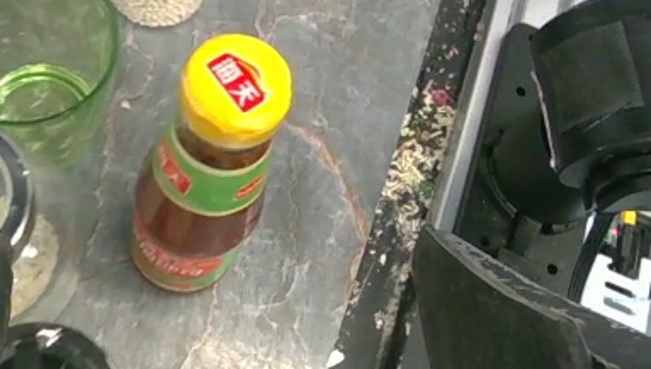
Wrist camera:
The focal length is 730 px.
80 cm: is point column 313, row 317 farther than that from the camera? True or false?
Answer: False.
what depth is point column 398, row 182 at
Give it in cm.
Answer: Close to 44.4 cm.
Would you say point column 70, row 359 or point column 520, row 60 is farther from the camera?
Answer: The more distant is point column 520, row 60.
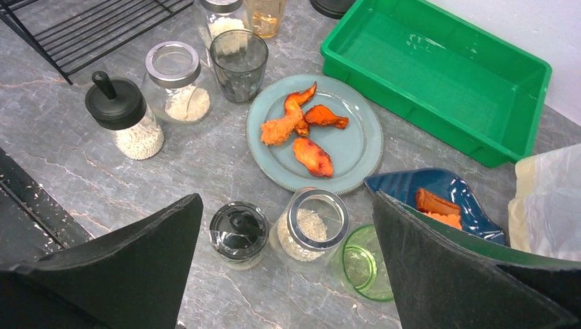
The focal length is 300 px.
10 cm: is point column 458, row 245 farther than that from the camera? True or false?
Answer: False.
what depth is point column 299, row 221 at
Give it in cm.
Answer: Close to 32.1 cm.
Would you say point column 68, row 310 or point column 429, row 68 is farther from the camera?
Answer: The more distant is point column 429, row 68.
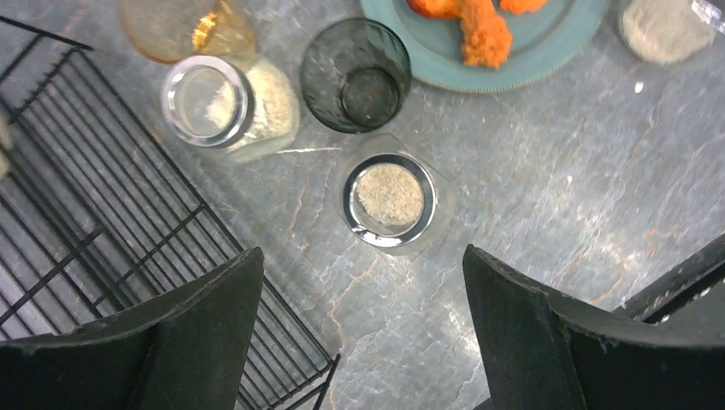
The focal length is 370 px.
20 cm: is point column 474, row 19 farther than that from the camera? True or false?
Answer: True.
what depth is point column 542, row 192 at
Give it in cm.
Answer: Close to 34.5 cm.
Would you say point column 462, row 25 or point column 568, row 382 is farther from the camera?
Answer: The more distant is point column 462, row 25.
